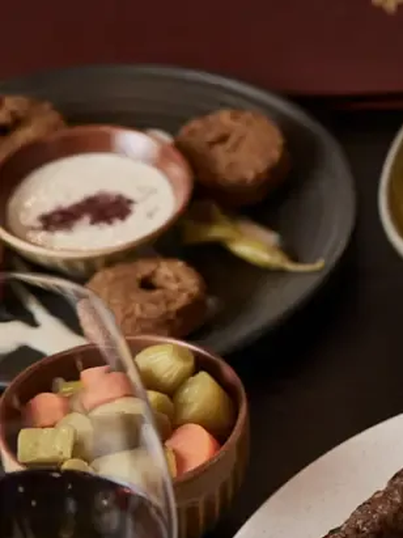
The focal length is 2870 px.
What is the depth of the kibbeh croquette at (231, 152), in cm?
129.8
